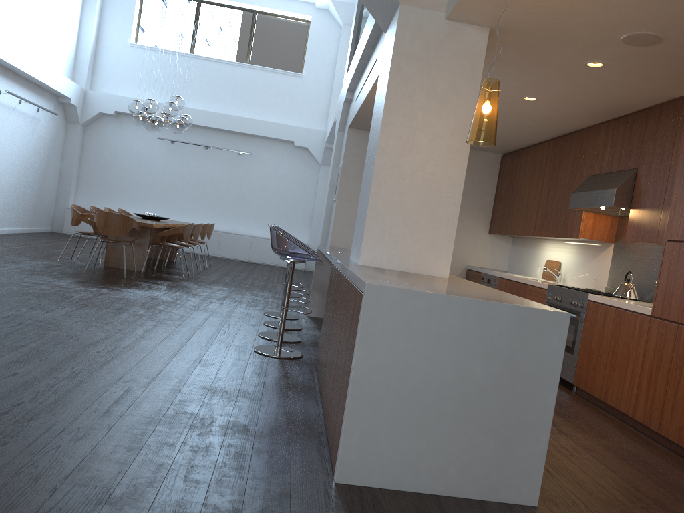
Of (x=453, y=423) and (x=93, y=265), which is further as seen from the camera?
(x=93, y=265)

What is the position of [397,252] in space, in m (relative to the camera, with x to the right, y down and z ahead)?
(0.36, -0.03, 3.86)

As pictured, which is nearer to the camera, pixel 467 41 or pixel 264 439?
pixel 264 439

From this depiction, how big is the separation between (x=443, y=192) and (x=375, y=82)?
2.18 metres

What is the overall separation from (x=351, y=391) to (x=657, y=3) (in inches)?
101

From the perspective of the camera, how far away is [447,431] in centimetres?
253

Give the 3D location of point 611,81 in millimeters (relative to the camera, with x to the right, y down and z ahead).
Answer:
(2055, -1332, 4516)

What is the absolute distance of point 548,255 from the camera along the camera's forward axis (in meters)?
7.31

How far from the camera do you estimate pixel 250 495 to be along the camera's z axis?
2268 millimetres

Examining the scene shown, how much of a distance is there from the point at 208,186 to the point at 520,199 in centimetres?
869

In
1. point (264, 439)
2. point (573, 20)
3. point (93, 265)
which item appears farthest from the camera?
point (93, 265)

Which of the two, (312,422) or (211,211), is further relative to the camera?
(211,211)

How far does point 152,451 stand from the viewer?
253 cm

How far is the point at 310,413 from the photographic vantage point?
339cm

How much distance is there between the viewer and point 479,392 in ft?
8.32

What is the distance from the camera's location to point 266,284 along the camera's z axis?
9.70 m

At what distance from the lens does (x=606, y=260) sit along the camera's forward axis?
19.5ft

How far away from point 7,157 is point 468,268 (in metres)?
8.73

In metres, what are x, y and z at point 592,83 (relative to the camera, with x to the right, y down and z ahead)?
(1.95, -1.35, 4.62)

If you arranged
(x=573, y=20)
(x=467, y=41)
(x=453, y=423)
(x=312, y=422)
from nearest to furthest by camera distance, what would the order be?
(x=453, y=423)
(x=312, y=422)
(x=573, y=20)
(x=467, y=41)

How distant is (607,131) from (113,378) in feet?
15.7

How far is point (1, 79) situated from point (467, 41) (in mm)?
9672

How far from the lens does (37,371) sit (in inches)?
133
